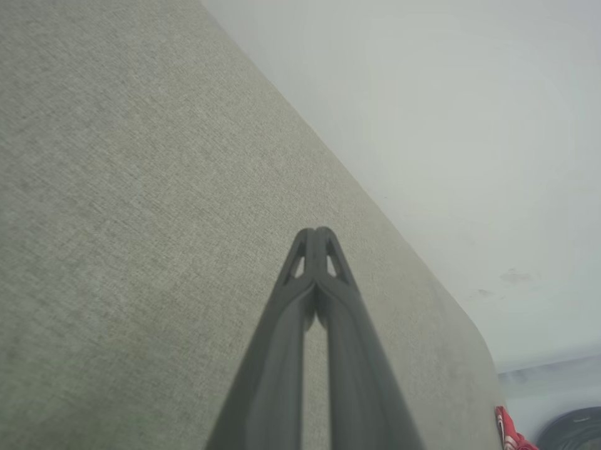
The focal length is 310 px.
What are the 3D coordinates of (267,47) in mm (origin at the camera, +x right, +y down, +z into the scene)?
(-58, -315, 532)

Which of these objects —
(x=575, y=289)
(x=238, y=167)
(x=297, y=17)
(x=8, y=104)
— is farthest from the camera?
(x=575, y=289)

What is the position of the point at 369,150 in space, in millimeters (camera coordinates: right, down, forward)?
(141, -155, 618)

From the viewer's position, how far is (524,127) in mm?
526

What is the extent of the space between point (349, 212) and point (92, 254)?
0.264m

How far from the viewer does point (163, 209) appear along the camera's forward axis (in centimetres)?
18.9

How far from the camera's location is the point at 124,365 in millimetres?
145

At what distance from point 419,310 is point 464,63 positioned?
0.417 meters

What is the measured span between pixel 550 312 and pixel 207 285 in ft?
3.346

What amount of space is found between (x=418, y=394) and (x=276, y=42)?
1.843ft

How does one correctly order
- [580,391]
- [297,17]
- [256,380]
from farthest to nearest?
[580,391], [297,17], [256,380]

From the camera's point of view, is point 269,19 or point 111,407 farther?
point 269,19

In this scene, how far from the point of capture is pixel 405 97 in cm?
53.8

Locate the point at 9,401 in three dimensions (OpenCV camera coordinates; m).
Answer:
(-0.106, 0.065, 0.114)

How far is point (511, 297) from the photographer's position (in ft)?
2.649

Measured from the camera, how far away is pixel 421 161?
2.007ft

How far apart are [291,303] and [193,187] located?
0.161 metres

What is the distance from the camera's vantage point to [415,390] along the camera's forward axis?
298mm

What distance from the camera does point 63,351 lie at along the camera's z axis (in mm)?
131

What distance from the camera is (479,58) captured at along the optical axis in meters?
0.473

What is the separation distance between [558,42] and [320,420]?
0.628 metres

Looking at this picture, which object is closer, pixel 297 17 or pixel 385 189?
pixel 297 17

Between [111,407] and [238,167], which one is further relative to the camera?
[238,167]
